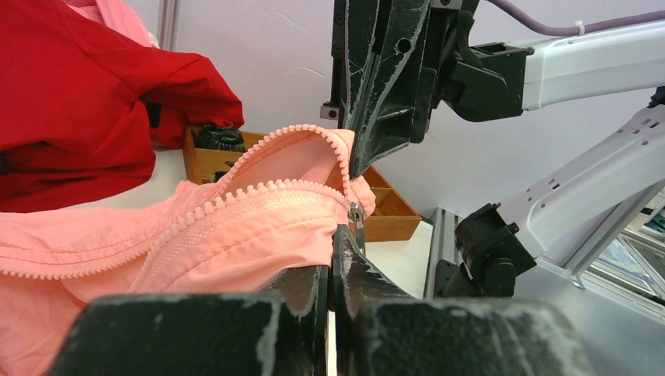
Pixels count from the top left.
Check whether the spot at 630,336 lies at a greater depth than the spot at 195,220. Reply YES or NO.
YES.
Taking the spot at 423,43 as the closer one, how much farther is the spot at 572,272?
About 48.0 centimeters.
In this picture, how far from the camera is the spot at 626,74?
About 29.8 centimeters.
